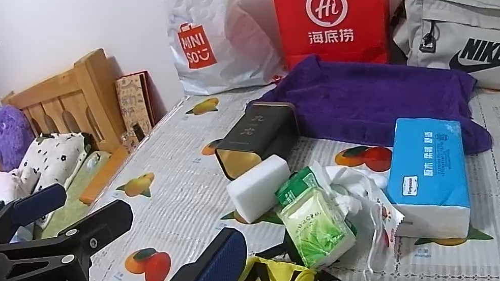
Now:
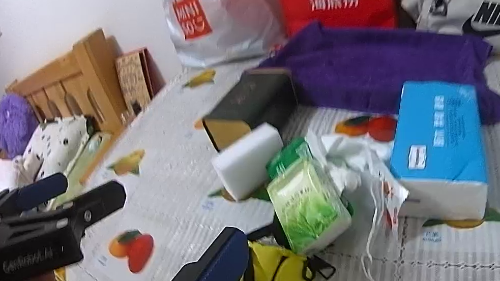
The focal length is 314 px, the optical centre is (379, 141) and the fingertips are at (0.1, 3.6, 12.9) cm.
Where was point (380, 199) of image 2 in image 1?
[379, 221]
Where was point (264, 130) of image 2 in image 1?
[274, 161]
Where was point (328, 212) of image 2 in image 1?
[336, 233]
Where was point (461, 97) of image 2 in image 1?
[448, 132]
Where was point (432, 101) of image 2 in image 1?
[422, 135]
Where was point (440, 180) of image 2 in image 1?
[430, 205]
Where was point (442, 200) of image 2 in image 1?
[431, 222]
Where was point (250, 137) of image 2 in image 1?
[261, 167]
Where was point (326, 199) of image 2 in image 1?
[334, 222]
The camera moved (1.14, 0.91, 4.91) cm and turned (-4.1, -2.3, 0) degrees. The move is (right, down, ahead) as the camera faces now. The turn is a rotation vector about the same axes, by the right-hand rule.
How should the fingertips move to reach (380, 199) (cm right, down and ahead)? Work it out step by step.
Match in image 1: (379, 221)
Lens distortion: too large to triangulate
Depth: about 27.2 cm
Right of the camera = (x - centre x) * depth / focal length = (380 - 379) * 27.2 / 314 = 0.1 cm
Down from the camera = (y - centre y) * depth / focal length = (199 - 141) * 27.2 / 314 = 5.0 cm
Offset = (right, down, depth) - fingertips = (0.1, 5.0, 27.2) - (0.1, 3.6, 12.9) = (0.0, 1.4, 14.3) cm
Between the fingers? no
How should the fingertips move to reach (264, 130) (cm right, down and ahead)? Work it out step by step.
Match in image 1: (274, 161)
Lens distortion: small
Corrected for the turn = (274, 161) rotated by (4.1, 2.3, 0) degrees = (288, 138)
Disparity in x = 288 - 264 = 24 px
Pixels from centre = 288 - 379 = -91 px
Depth = (focal length * move right - pixels from centre * move ahead) / disparity = (314 * 1.14 - (-91) * 4.91) / 24 = (357.96 - (-446.81)) / 24 = 804.77 / 24 = 33.5 cm
Right of the camera: about -12.9 cm
Down from the camera: about -1.2 cm
Offset = (right, down, depth) - fingertips = (-12.9, -1.2, 33.5) - (0.1, 3.6, 12.9) = (-13.0, -4.8, 20.6) cm
Between the fingers? no
